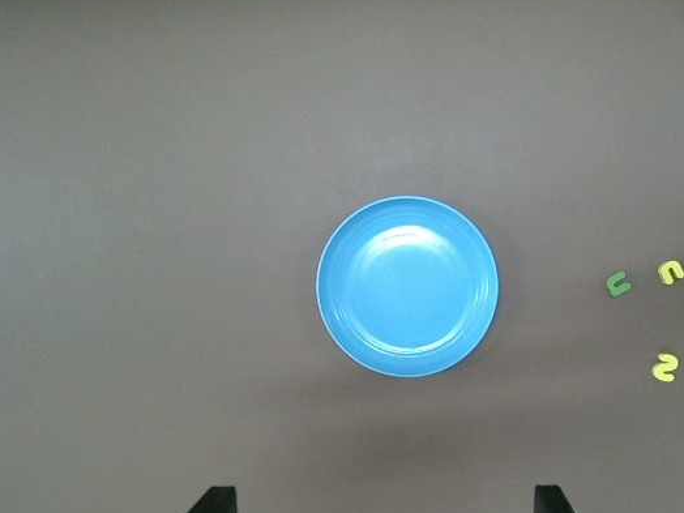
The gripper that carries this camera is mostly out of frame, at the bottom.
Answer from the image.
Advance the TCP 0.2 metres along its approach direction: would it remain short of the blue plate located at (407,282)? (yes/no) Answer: yes
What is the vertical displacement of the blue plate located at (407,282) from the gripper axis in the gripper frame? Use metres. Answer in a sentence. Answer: That's 0.051 metres up, gripper frame.
